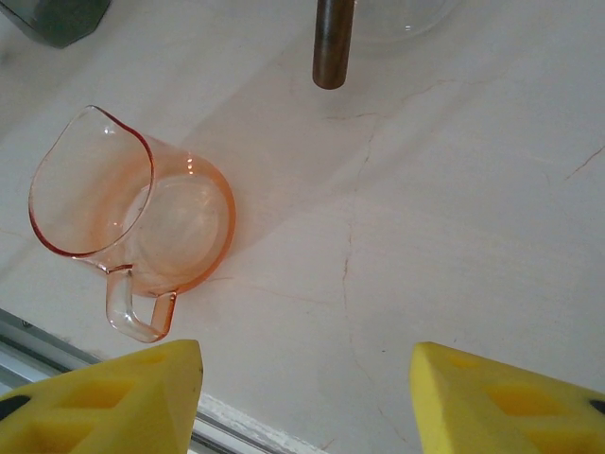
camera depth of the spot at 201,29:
31.6 cm
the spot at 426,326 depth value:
22.0 cm
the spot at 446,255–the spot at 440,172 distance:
5.5 cm
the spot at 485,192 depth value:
23.2 cm
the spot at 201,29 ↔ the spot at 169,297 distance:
22.9 cm
